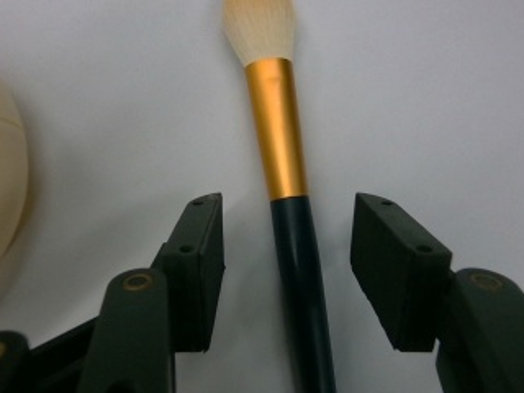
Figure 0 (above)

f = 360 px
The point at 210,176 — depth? 122 millimeters
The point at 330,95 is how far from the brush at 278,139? 30 millimeters
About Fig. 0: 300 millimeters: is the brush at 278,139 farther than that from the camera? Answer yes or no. no
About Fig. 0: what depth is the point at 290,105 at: 115 millimeters
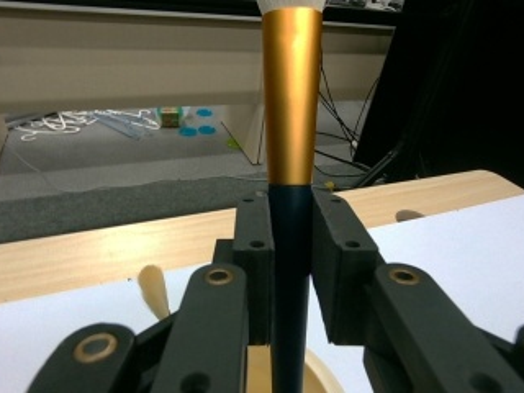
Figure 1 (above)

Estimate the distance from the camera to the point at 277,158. 86 millimeters
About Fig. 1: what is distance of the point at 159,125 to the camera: 2080 millimeters
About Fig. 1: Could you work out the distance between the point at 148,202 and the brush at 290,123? 1476 millimeters
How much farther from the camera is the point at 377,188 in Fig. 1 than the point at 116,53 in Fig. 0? 389 millimeters
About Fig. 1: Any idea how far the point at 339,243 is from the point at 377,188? 468 millimeters
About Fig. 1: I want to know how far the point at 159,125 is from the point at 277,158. 2124 millimeters
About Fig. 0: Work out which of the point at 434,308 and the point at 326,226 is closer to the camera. the point at 434,308
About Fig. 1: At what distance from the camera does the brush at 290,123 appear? 83 millimeters
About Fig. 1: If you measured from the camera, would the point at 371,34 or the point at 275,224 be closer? the point at 275,224
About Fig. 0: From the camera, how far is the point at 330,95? 127 millimeters
